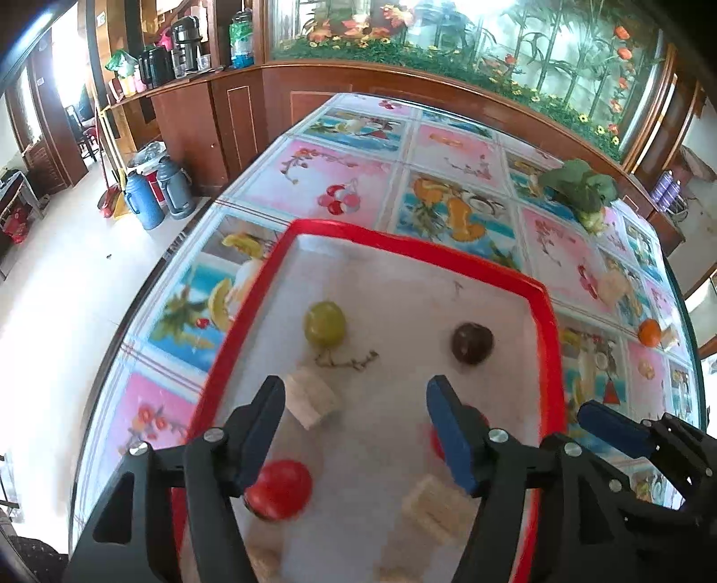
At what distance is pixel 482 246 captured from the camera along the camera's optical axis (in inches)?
9.02

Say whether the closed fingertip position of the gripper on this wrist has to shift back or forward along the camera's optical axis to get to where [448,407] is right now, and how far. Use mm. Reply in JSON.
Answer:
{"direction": "back", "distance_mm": 41}

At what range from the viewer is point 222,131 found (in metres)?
0.991

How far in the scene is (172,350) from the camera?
0.493 ft

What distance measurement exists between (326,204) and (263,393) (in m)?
0.189

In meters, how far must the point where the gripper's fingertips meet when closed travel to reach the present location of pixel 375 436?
0.040

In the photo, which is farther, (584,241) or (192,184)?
(192,184)

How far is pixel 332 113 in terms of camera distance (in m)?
0.344

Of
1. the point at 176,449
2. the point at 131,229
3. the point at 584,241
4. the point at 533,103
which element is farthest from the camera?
the point at 131,229

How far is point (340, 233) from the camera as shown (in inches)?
7.31

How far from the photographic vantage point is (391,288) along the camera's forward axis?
0.192 metres

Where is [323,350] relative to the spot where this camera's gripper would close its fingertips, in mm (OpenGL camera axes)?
(-19, 10, -35)

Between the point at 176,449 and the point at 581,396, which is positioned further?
the point at 581,396

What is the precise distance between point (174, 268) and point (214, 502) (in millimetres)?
183

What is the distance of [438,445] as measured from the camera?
0.140 m

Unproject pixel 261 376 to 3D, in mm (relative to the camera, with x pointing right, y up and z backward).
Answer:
(-56, -40, -154)

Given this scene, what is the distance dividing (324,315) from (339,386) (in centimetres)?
4.2

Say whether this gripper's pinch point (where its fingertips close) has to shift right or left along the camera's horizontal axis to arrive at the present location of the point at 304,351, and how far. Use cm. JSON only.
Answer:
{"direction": "left", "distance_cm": 3.1}

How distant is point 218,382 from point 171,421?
4.9cm

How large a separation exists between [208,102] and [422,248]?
127.8 centimetres

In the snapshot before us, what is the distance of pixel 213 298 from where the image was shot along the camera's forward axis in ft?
0.568

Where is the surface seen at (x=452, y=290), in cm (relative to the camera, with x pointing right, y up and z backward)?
(7.2, 1.3, -19.6)

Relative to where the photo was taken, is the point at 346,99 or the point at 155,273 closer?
the point at 155,273

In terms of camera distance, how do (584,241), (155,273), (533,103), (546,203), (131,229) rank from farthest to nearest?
1. (131,229)
2. (533,103)
3. (546,203)
4. (584,241)
5. (155,273)

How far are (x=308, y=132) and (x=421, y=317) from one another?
0.280 meters

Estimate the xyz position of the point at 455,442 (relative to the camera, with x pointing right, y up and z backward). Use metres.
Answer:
(0.033, -0.044, -0.078)

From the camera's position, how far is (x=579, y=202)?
0.876 feet
